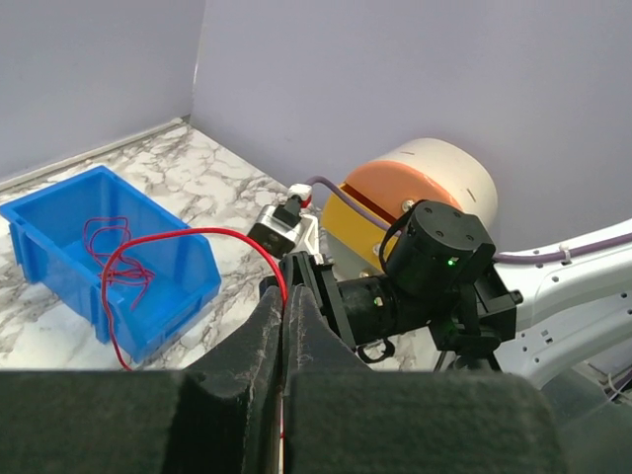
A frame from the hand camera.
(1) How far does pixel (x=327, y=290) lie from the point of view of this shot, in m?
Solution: Close to 0.326 m.
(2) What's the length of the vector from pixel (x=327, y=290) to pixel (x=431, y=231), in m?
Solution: roughly 0.090 m
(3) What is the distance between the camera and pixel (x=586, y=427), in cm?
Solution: Estimated at 70.1 cm.
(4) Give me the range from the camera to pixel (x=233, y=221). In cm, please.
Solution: About 78.7 cm from the camera.
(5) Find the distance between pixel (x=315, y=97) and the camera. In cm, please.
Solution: Roughly 84.0 cm.
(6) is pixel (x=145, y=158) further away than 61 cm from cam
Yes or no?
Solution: yes
